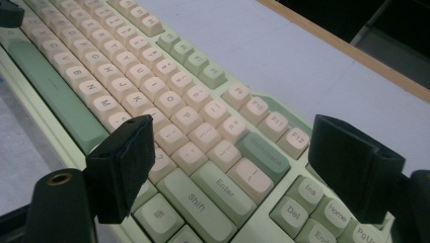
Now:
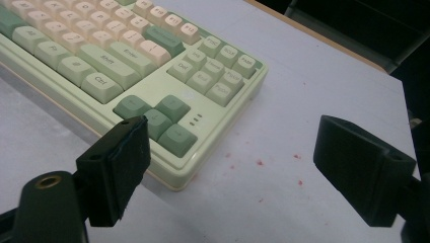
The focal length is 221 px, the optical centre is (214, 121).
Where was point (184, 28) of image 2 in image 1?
[290, 136]
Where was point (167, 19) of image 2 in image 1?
[269, 120]
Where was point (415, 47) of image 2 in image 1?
out of view
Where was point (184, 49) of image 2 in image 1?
[289, 168]
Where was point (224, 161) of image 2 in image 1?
out of view
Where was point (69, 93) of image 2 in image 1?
out of view
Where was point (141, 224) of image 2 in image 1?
out of view
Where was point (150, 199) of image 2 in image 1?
out of view
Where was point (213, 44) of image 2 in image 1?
hidden
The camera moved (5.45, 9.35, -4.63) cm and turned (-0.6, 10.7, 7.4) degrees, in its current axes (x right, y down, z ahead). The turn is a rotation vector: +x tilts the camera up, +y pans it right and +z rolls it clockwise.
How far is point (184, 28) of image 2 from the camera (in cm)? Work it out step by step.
Match in image 1: (290, 136)
Lens distortion: small
Without the rotation = (290, 136) rotated by (0.6, -10.7, -7.4) degrees = (247, 126)
Disparity in y = 126 − 28 = 98 px
Pixels from centre = 126 − 121 = 5 px
Depth = (focal length × move down − pixels from centre × move ahead) ÷ disparity = (221 × 9.35 − 5 × (-4.63)) ÷ 98 = (2066.35 − (-23.15)) ÷ 98 = 2089.5 ÷ 98 = 21.3 cm
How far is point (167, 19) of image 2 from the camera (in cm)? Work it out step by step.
Match in image 1: (269, 120)
Lens distortion: small
Without the rotation = (269, 120) rotated by (0.6, -10.7, -7.4) degrees = (226, 113)
Disparity in y = 113 − 19 = 94 px
Pixels from centre = 113 − 121 = -8 px
Depth = (focal length × move down − pixels from centre × move ahead) ÷ disparity = (221 × 9.35 − (-8) × (-4.63)) ÷ 94 = (2066.35 − 37.04) ÷ 94 = 2029.31 ÷ 94 = 21.6 cm
